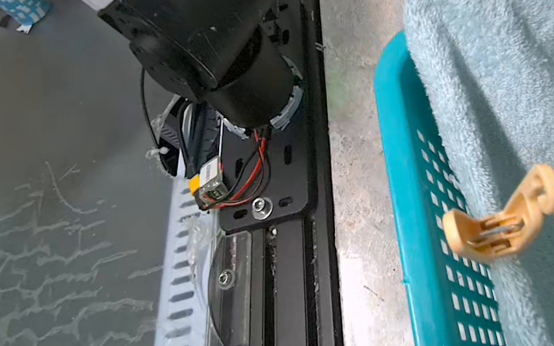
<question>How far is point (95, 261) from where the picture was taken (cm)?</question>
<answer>39.1</answer>
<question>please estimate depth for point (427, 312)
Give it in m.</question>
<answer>0.164</answer>
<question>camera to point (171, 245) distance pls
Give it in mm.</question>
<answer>363</answer>
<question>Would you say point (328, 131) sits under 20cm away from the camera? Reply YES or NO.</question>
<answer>NO.</answer>
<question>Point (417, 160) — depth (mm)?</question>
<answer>189</answer>
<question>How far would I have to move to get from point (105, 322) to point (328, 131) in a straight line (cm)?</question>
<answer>20.2</answer>
